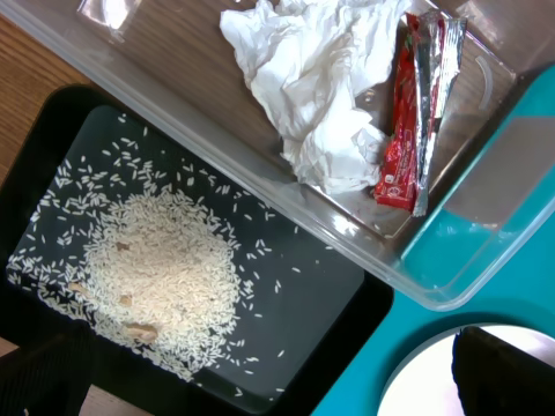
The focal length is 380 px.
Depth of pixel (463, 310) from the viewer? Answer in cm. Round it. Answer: 31 cm
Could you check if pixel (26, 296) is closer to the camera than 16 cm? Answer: no
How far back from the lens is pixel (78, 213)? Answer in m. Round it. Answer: 0.28 m
